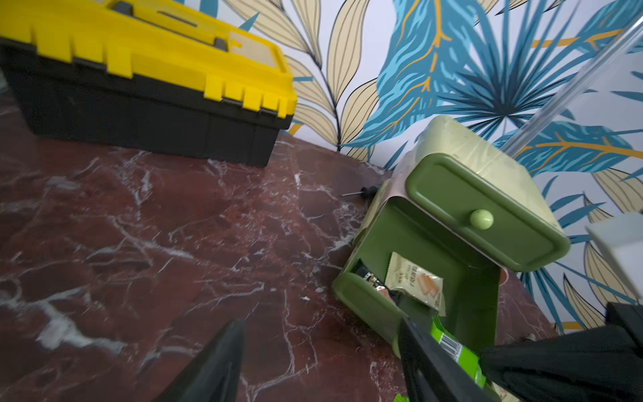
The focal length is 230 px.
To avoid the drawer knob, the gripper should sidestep left.
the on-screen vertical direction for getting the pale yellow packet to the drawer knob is up
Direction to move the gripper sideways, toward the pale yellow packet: right.
